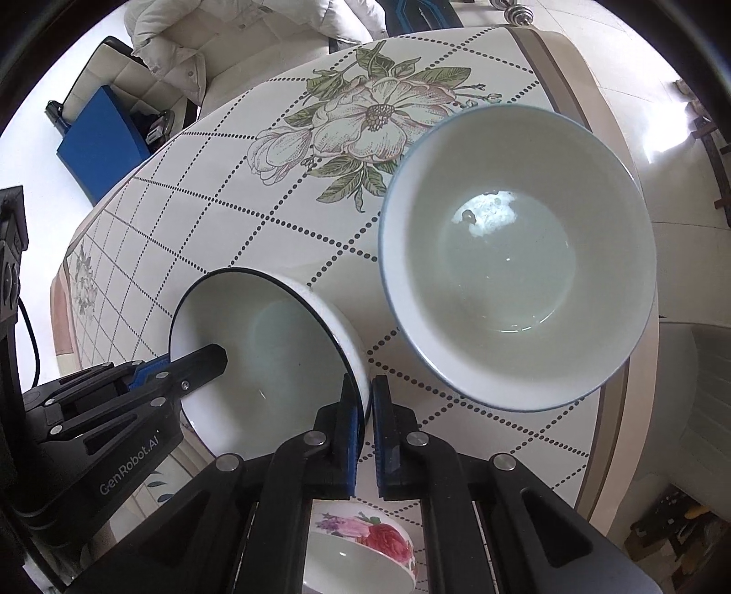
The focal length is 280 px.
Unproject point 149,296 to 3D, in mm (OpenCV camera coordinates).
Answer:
(-226, -15, 235)

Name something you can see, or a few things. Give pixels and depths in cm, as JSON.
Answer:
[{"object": "small rose-painted bowl", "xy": [365, 548], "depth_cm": 12.6}, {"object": "big spotted bowl", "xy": [516, 255], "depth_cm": 14.0}]

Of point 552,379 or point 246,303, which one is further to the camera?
point 246,303

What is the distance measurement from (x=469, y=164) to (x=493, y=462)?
113 mm

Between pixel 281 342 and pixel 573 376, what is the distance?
0.16 m

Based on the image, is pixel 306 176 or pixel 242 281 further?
pixel 306 176

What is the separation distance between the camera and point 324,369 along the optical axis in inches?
6.42

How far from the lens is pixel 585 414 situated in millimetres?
134

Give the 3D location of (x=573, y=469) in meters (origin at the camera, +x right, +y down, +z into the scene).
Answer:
(0.154, 0.116, 0.138)

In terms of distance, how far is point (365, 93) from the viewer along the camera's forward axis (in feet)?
0.49

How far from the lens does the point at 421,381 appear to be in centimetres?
16.5

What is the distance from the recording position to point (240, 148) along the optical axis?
0.599ft

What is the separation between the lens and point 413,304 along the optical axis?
10.1 cm

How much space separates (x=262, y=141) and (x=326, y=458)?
21.0cm

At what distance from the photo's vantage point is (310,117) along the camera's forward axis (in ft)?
0.54

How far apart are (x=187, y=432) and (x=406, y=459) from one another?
0.746ft

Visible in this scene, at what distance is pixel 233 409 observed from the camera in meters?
0.15

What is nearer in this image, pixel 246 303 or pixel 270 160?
pixel 246 303
